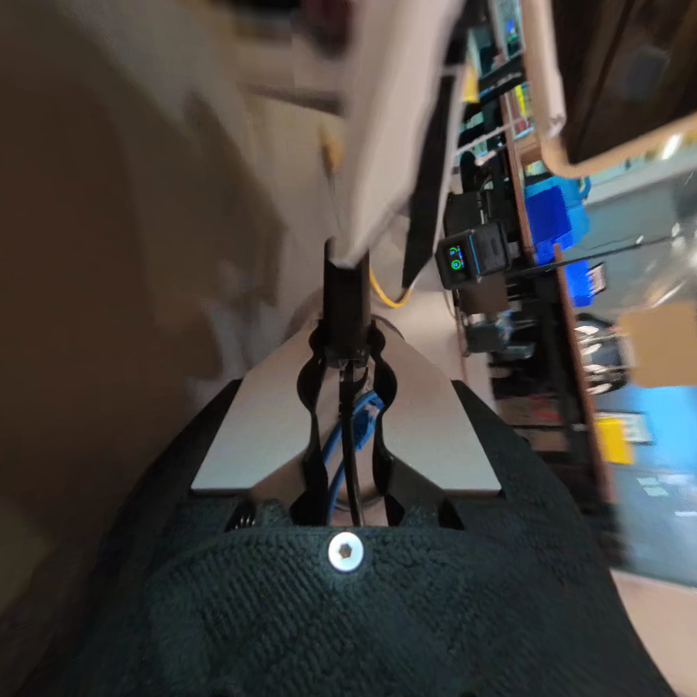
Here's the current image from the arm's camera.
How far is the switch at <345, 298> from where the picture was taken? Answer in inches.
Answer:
4.8 in
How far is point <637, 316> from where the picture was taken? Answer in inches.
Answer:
50.1 in
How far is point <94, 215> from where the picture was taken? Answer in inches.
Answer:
4.4 in
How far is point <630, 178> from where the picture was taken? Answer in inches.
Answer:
116.3 in
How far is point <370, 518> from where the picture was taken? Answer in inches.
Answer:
8.7 in
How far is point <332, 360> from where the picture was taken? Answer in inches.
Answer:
4.9 in
